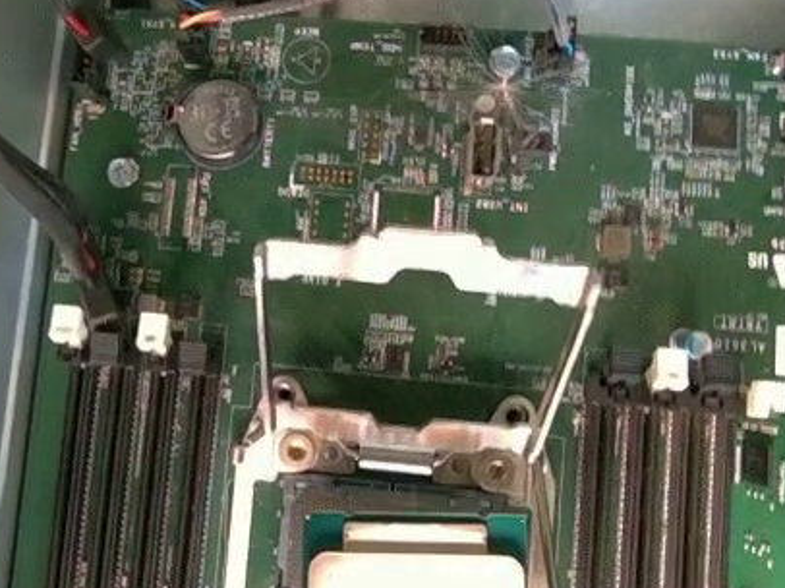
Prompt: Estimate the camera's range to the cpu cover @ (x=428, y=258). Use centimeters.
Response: 13.4 cm.

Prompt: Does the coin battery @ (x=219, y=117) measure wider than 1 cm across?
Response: Yes.

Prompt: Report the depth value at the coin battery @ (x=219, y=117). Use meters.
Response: 0.189 m.

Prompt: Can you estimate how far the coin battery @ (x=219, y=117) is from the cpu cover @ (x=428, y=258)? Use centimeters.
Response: 7.9 cm.

